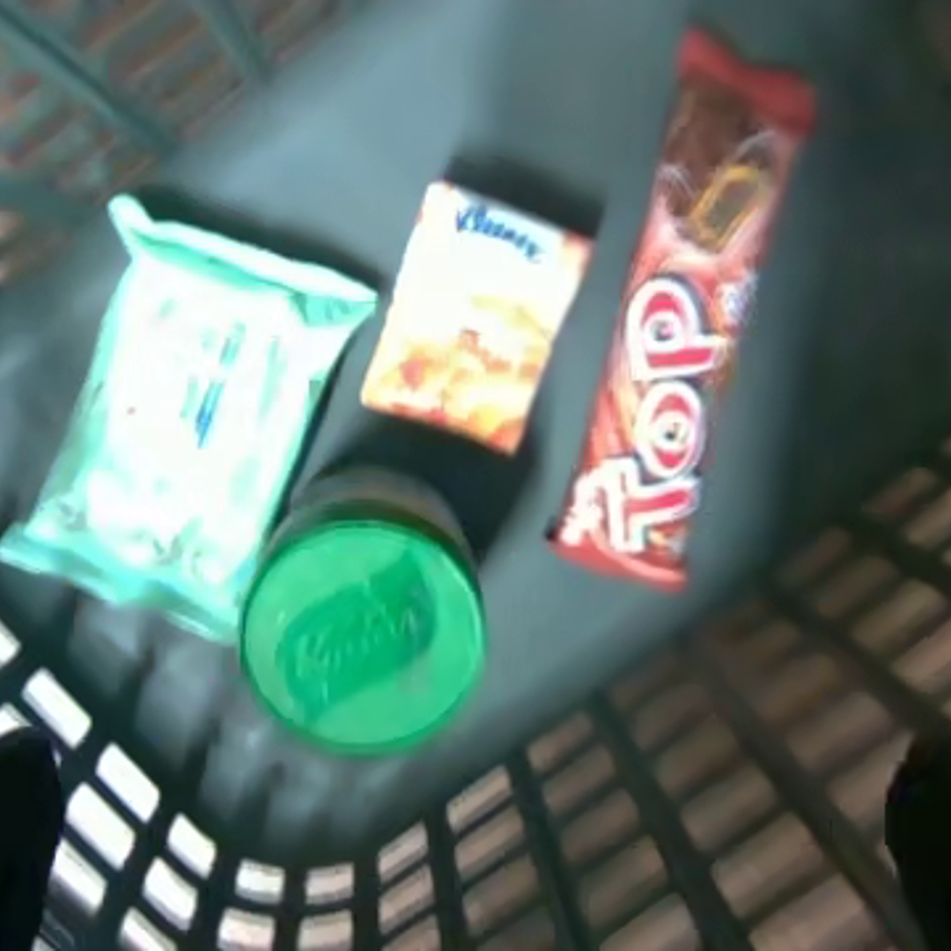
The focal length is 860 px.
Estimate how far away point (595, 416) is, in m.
0.292
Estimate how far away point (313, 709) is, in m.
0.222
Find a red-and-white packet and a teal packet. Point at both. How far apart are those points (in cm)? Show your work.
Red-and-white packet: at (740, 120), depth ≈ 28.0 cm
Teal packet: at (231, 318), depth ≈ 25.8 cm
Difference across the image ≈ 17.5 cm
Depth difference = 28.0 - 25.8 = 2.2 cm
Straight-line distance = √(difference across the image² + depth difference²) = √(17.5² + 2.2²) = 17.6 cm
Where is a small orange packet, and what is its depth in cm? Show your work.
Pixel: (495, 265)
Edges: (436, 426), (513, 209)
Span in pixels = √((513 - 436)² + (426 - 209)²) = 230 px
True span ≈ 6.9 cm
Distance from the camera = focal length · true span / span in pixels = 860 · 6.9 / 230 = 25.8 cm
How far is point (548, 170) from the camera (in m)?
0.283
